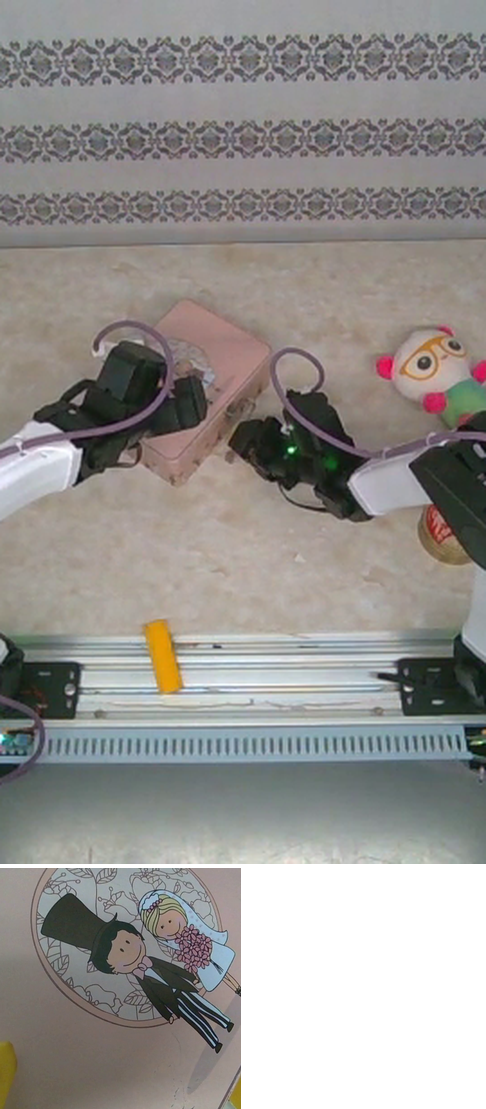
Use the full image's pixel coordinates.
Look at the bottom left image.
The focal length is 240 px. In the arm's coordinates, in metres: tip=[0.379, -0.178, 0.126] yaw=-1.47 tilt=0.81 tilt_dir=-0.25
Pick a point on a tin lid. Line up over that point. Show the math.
Tin lid: at (33, 1021)
Going straight down, the gripper lands at: (115, 1052)
Offset right in the image ≈ -0.040 m
Offset up in the image ≈ 0.014 m
Image right, in the arm's axes = (cos(yaw), sin(yaw)) = (cos(-1.47), sin(-1.47)) = (0.101, -0.995)
Image up, in the arm's axes = (-sin(yaw), cos(yaw)) = (0.995, 0.101)
Move = offset right × image right + offset up × image up = -0.040 × (0.101, -0.995) + 0.014 × (0.995, 0.101) = (0.010, 0.041) m
New position = tip + move = (0.379, -0.178) + (0.010, 0.041) = (0.389, -0.137) m
Distance to move = √(0.010² + 0.041²) = 0.042 m
Lined up already (within 0.02 m)? 0.042 ≥ 0.02, so no
